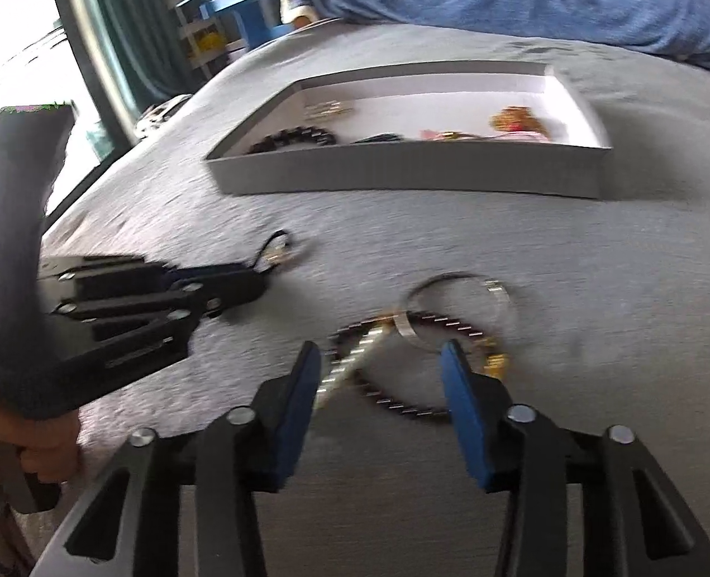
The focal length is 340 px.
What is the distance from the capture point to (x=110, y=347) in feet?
0.31

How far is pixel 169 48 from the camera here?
4.689 ft

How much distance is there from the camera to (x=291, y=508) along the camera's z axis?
107 millimetres

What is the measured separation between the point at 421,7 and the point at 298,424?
98.2 centimetres

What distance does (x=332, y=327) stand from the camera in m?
0.16

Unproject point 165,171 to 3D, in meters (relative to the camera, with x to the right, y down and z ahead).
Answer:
(-0.225, -0.133, 0.344)

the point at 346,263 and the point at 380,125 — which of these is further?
the point at 380,125

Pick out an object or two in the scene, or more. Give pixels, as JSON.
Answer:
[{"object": "dark bead bracelet", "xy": [410, 406]}]

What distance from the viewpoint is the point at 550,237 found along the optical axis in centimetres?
16.2

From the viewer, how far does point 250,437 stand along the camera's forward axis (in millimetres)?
74

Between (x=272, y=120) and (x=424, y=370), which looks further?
(x=272, y=120)

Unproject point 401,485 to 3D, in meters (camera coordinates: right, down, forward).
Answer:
(0.015, 0.069, 0.106)

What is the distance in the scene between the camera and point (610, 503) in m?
0.04

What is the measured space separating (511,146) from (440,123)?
0.396 feet

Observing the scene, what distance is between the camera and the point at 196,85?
66.24 inches

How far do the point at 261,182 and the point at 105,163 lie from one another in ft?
6.74

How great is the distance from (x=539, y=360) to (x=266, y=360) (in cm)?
11.9

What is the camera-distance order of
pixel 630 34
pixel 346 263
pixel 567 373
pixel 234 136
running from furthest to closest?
1. pixel 630 34
2. pixel 234 136
3. pixel 346 263
4. pixel 567 373
